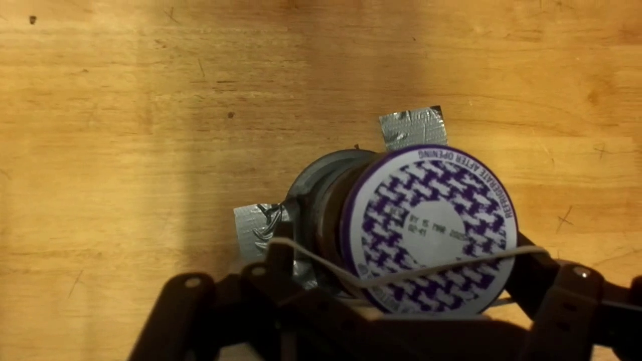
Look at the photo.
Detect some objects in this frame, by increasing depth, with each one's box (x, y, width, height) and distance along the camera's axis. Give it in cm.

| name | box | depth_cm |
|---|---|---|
| silver duct tape | [234, 204, 83, 85] | 25.7 |
| silver duct tape | [379, 106, 68, 44] | 27.6 |

